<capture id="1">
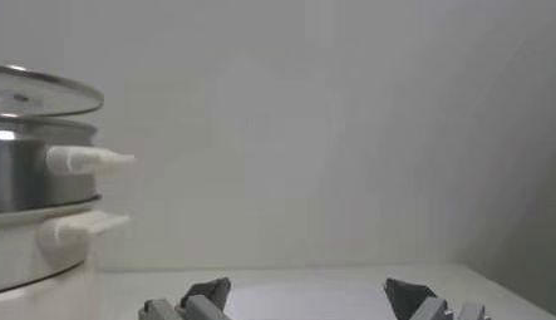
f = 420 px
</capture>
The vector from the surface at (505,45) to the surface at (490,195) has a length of 24.9 cm.
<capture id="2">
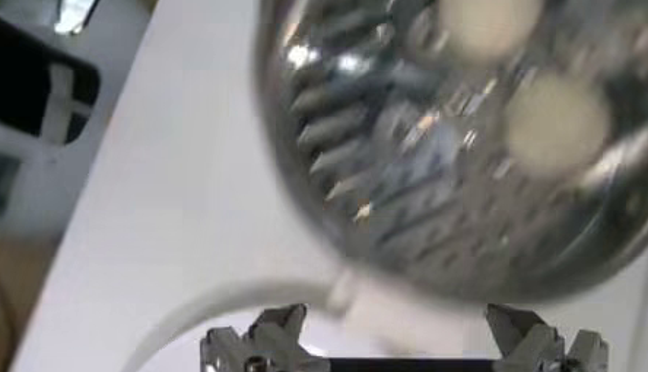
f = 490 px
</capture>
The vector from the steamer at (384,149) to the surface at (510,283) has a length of 12.9 cm.
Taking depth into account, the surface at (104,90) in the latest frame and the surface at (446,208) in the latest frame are 89.9 cm apart.
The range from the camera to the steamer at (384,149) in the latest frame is 35.1 cm.
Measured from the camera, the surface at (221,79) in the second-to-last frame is 69.5 cm away.
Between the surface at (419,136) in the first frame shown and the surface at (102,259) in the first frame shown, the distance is 56.9 cm.
